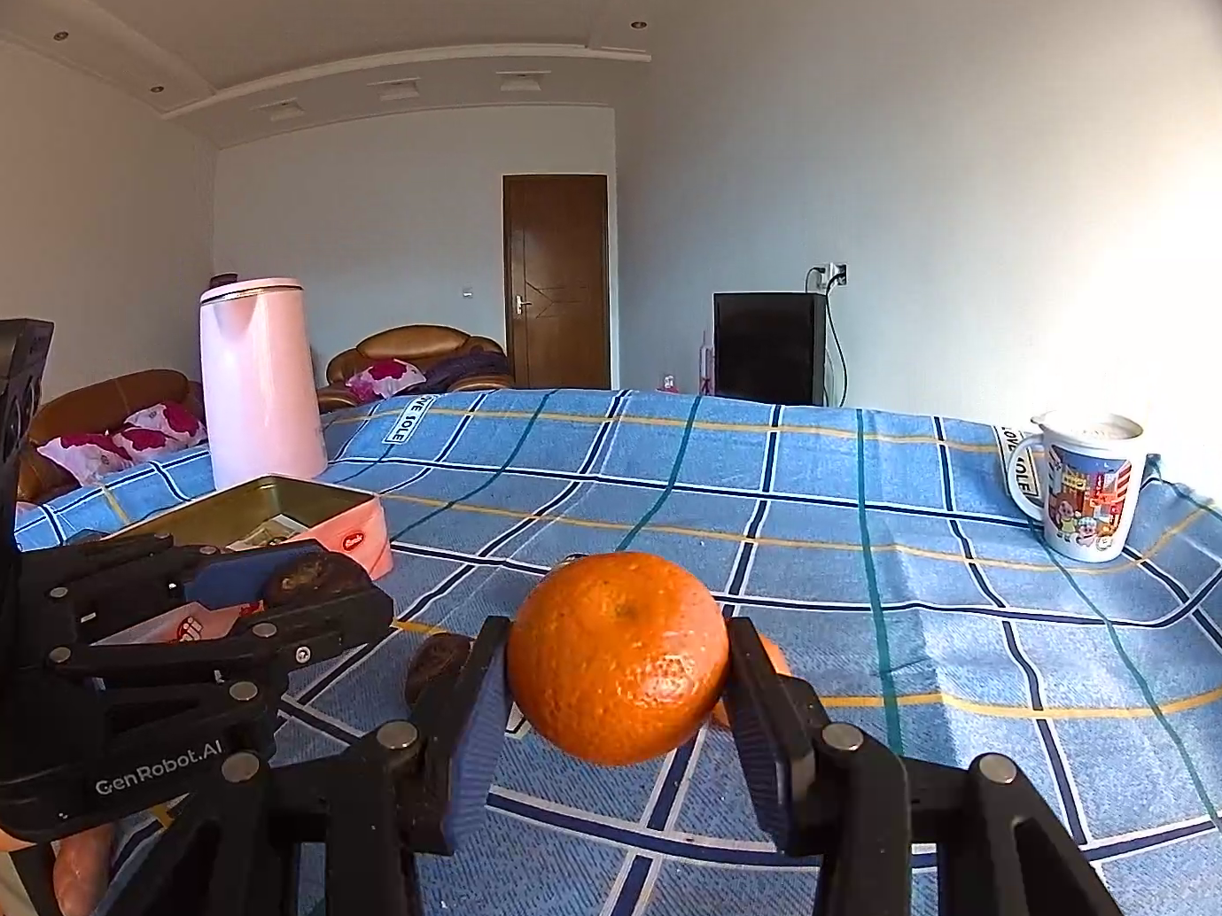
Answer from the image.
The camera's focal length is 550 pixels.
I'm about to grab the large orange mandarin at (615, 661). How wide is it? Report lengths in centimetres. 4.2 centimetres
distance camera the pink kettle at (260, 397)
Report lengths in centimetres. 45.1 centimetres
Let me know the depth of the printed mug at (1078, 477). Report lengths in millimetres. 275 millimetres
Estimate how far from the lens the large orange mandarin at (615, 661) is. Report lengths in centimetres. 9.4 centimetres
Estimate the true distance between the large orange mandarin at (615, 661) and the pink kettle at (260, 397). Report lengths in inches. 20.2 inches
